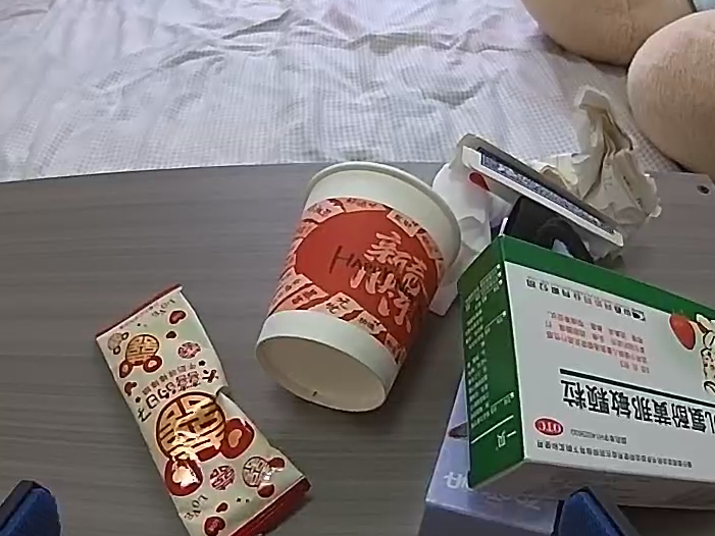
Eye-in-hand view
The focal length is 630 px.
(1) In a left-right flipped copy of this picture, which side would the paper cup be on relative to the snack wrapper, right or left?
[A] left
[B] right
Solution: [A]
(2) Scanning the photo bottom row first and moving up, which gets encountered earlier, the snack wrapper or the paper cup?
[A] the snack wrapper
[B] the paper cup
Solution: [A]
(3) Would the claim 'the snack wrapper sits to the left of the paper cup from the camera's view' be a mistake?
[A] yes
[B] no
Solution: [B]
